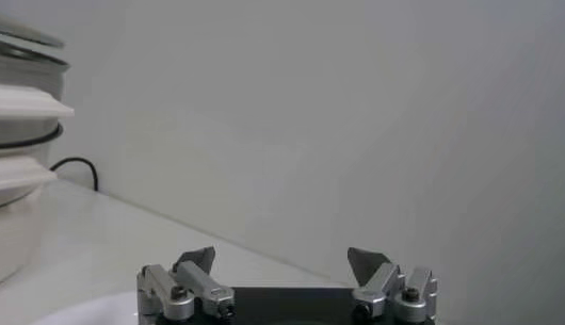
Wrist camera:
nearer the camera? the point at (132, 208) or the point at (378, 75)
a) the point at (132, 208)
b) the point at (378, 75)
b
What's the camera's distance to the point at (271, 246)?
a) 0.555 metres
b) 0.309 metres
c) 0.996 metres
a
Depth reading at the point at (423, 91)?
a) 0.473 metres
b) 1.939 metres
c) 0.957 metres
d) 0.234 metres
a
How much farther than the point at (106, 258) is the point at (150, 215) from the camera?
a) 0.308 metres
b) 0.157 metres
b
What distance is the point at (157, 174) from the camera at?
a) 0.589 metres
b) 0.852 metres
a
